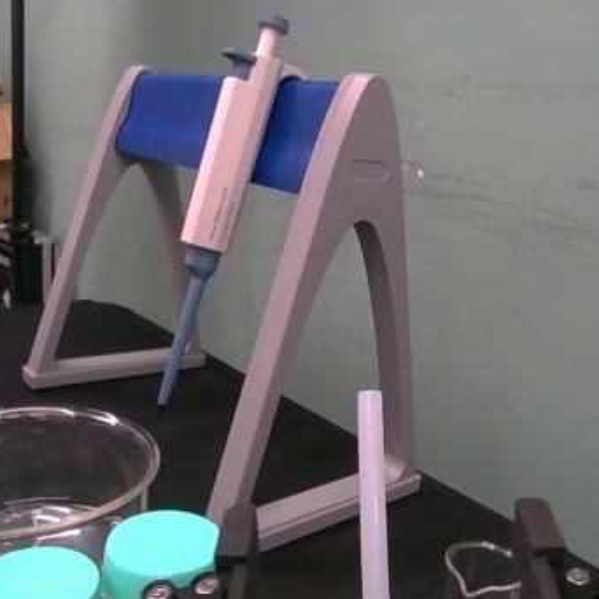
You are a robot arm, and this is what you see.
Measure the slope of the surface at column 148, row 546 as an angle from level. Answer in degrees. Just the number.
4

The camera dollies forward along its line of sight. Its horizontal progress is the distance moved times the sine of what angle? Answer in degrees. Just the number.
75

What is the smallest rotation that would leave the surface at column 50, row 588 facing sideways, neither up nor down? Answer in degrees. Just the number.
88

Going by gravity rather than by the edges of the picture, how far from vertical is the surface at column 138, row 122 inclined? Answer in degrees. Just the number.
14

